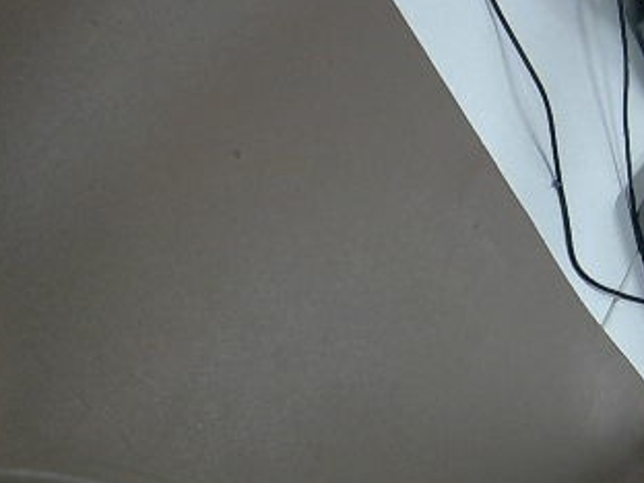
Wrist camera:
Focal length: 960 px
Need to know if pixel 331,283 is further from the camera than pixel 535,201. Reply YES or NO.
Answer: NO
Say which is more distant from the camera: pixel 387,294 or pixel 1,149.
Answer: Pixel 387,294
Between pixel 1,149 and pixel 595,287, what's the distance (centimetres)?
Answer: 48.1 centimetres
